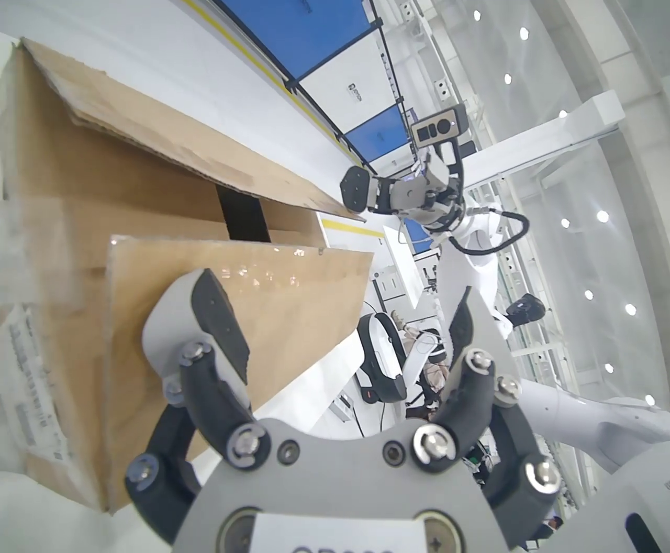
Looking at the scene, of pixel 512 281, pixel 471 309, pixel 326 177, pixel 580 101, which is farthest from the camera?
pixel 512 281

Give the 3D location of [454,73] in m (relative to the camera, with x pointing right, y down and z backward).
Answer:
(2.510, -4.538, -5.313)

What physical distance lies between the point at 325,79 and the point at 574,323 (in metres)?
7.11

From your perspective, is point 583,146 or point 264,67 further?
point 583,146

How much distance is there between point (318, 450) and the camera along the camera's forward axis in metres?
0.06

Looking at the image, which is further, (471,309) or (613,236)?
(613,236)

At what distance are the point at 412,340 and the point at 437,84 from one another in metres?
5.49

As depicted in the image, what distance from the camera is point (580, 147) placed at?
464.5 centimetres

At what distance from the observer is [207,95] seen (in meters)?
1.47

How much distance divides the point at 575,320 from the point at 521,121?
470.9cm

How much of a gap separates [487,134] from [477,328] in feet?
23.36

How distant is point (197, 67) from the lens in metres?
1.46

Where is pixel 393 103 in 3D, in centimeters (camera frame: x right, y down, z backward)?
(73.9, -245.3, -346.5)

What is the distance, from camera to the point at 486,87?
524.2cm

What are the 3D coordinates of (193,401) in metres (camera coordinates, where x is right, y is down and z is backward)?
(-0.041, 0.035, -0.067)

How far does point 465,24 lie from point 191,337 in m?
7.84

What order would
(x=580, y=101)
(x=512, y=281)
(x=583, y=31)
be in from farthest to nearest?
(x=512, y=281) > (x=580, y=101) > (x=583, y=31)

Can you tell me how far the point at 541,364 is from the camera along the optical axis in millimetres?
5880

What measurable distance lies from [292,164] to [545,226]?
263.98 inches

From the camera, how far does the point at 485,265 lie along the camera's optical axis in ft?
1.33

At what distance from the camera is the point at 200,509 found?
50 mm

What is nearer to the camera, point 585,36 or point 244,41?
point 244,41

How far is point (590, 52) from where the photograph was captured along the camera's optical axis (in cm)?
353.8
